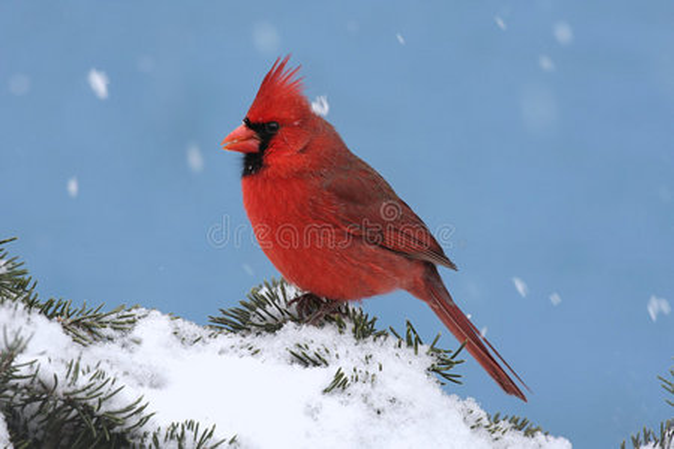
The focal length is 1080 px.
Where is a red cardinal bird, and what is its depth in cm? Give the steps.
Location: (337, 216)
Edges: (247, 114), (520, 398)
Apparent size = √((520 − 247)² + (398 − 114)²) = 394 px
Actual size ≈ 20.8 cm
Depth = focal length × actual size / apparent size = 1080 × 20.8 / 394 = 57.0 cm
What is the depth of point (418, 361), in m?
0.457
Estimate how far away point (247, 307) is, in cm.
52.1
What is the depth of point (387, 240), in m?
0.581
